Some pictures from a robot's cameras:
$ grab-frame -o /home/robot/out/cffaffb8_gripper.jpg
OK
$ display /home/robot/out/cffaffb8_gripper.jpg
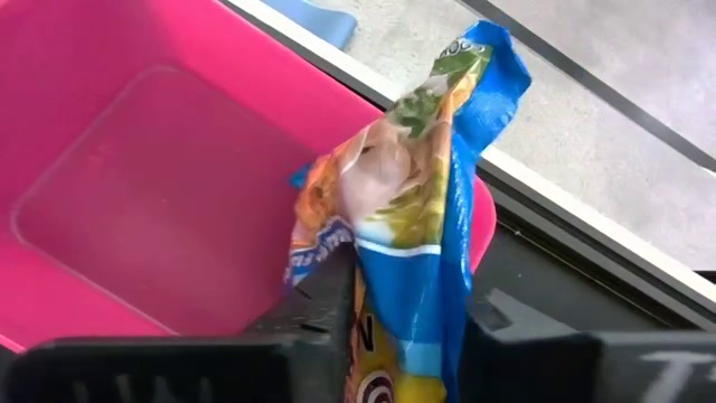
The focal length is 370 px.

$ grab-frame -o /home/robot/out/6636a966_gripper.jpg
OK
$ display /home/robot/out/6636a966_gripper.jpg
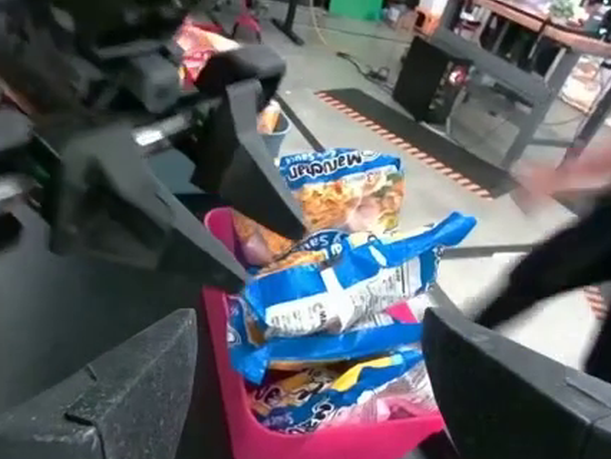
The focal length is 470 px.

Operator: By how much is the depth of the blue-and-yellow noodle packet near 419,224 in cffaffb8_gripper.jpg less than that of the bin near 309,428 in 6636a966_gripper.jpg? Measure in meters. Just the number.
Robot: 0.151
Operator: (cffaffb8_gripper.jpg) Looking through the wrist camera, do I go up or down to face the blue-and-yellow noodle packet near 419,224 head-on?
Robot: up
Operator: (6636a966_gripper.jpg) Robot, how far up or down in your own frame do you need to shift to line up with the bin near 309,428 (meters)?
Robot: down 0.105
